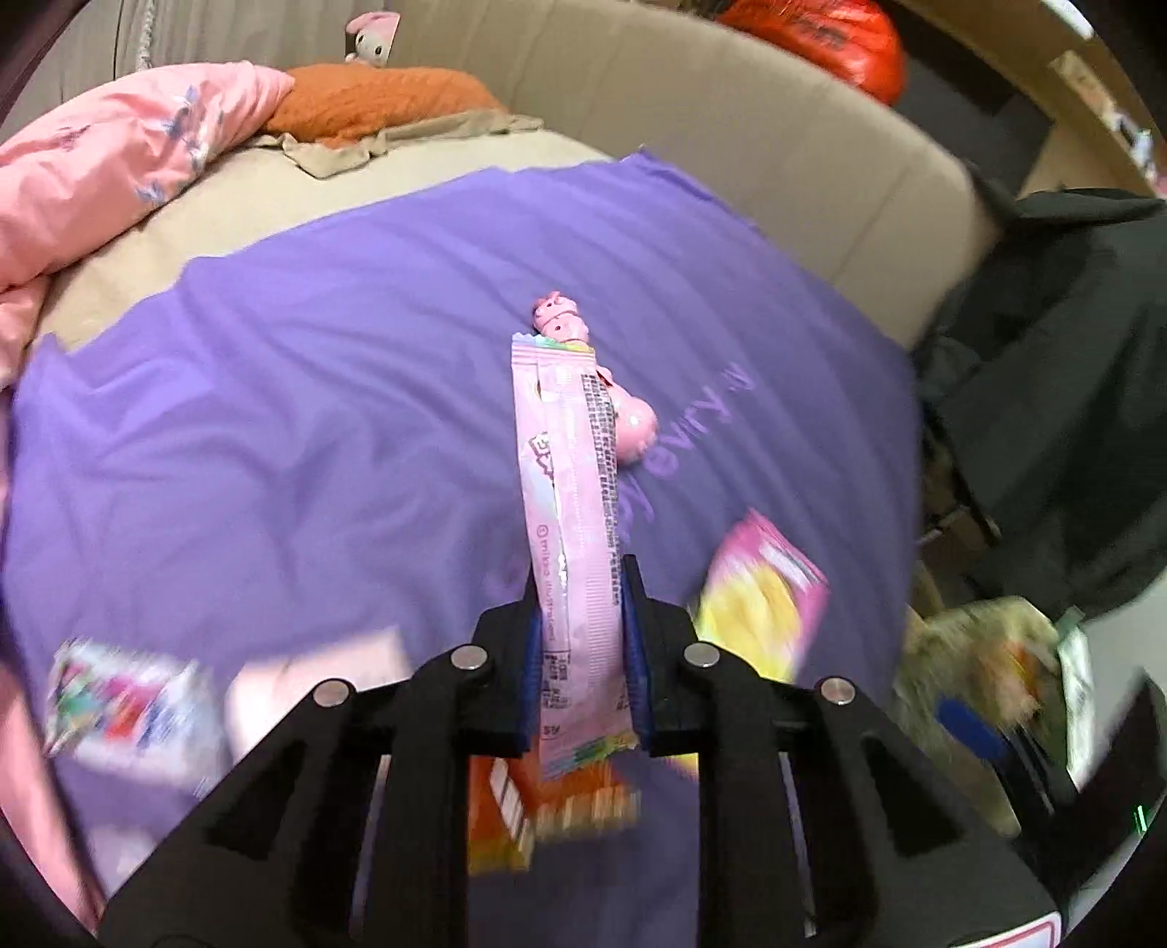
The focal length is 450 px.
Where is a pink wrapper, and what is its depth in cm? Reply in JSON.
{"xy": [565, 423], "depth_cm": 11.2}
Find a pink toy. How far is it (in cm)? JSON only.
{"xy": [556, 314], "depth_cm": 28.8}
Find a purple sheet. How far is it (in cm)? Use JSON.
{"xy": [277, 462], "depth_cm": 19.0}
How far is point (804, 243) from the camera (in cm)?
59.5
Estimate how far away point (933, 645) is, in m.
0.251
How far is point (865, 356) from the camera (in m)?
0.453
